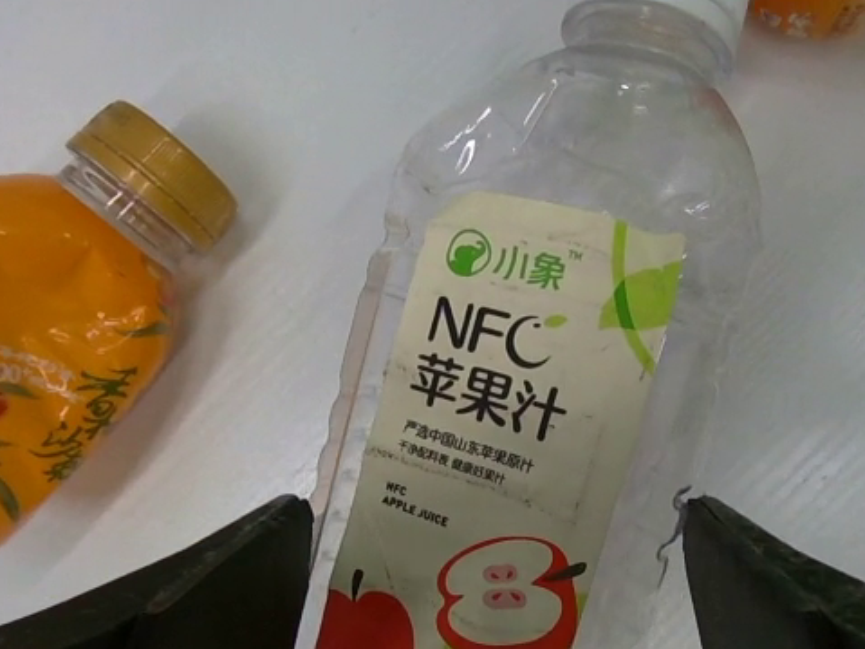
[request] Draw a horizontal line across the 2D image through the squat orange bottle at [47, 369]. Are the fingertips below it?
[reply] Yes.
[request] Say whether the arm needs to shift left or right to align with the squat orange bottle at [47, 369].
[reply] The answer is left.
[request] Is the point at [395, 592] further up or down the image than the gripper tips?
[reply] In the image, the point at [395, 592] appears further down.
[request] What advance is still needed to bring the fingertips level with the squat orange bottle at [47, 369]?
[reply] 39 millimetres ahead.
